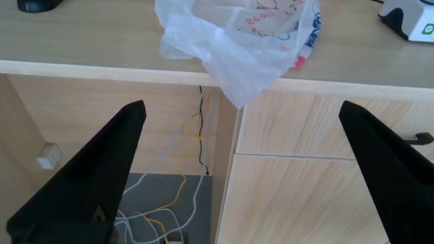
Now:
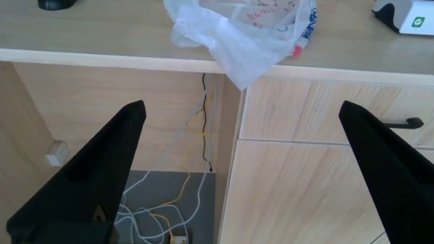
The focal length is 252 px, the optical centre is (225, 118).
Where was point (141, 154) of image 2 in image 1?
[137, 157]
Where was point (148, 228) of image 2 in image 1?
[143, 233]
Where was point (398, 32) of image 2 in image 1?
[407, 39]
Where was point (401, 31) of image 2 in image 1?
[410, 39]
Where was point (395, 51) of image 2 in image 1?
[404, 61]
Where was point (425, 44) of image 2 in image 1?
out of view
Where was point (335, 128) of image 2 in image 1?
[339, 143]
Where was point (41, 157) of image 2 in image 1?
[32, 160]
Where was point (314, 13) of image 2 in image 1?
[318, 18]
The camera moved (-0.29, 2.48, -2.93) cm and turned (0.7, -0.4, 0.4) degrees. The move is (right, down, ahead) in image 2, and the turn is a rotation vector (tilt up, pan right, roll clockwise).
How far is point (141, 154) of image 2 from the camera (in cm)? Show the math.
Same point in image 1: (137, 157)
Lens distortion: small
With the camera's turn undone = (137, 157) rotated by (-0.7, 0.4, -0.4) degrees = (139, 161)
Shift in y = 161 - 154 = 7 px, too small to triangulate
Depth by eye ≈ 117.6 cm
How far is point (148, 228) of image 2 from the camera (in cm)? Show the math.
Same point in image 1: (143, 233)
Lens distortion: small
With the camera's turn undone = (143, 233) rotated by (-0.7, 0.4, -0.4) degrees = (145, 237)
Shift in y = 237 - 228 = 9 px, too small to triangulate
Depth by eye ≈ 107.1 cm
